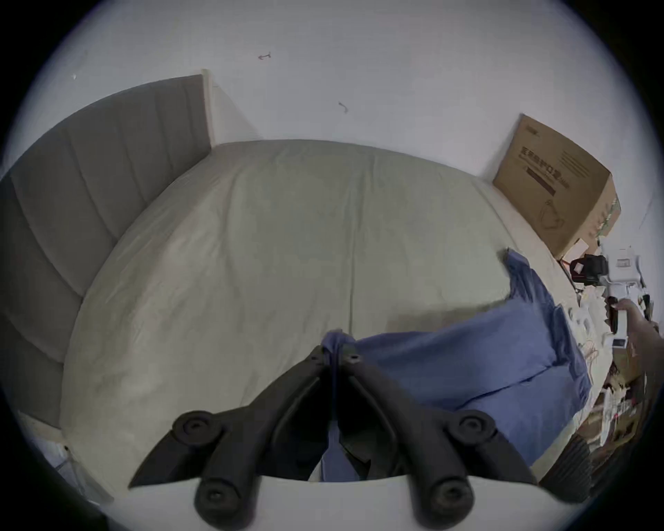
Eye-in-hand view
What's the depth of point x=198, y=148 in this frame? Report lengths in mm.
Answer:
Close to 568 mm.
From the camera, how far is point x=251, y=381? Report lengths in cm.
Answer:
Estimated at 18.3 cm.
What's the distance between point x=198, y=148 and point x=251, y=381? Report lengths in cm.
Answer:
83.1 cm or so.
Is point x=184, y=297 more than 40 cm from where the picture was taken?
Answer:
Nope.
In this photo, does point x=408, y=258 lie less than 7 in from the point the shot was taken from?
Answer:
Nope.
